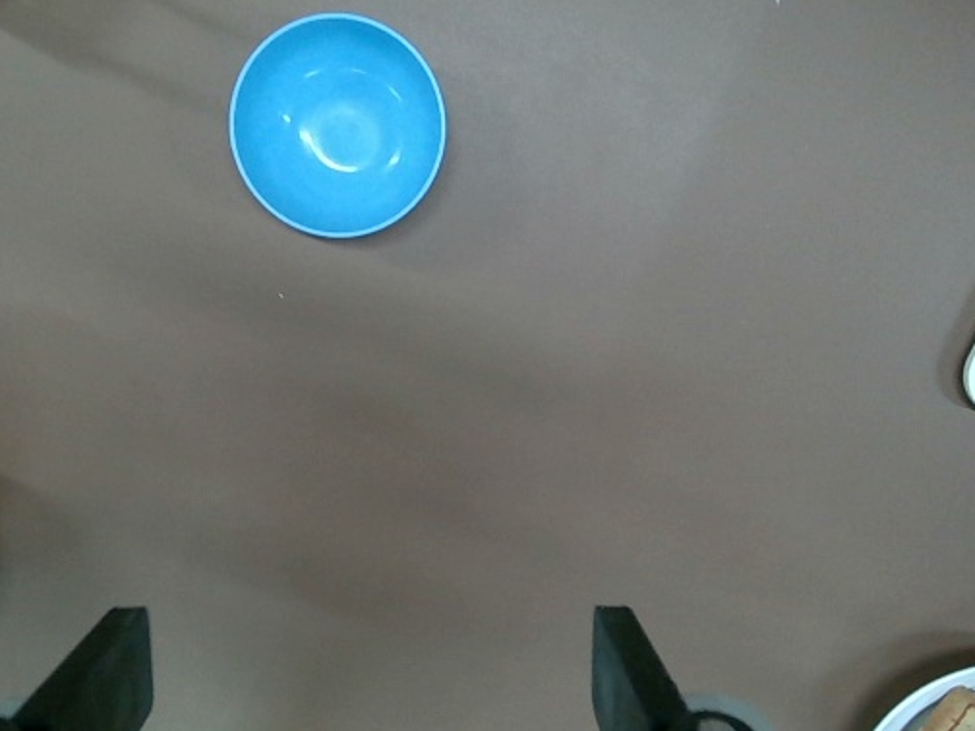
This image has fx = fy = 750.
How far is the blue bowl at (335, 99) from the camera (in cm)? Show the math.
Actual size ≈ 13.6 cm
Edges: (338, 14), (338, 236)
Apparent size = 236 - 14 = 222 px
Distance from the camera = focal length × actual size / apparent size = 750 × 13.6 / 222 = 45.9 cm
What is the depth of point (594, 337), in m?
0.538
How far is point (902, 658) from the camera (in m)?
0.584
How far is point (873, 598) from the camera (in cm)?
57.4
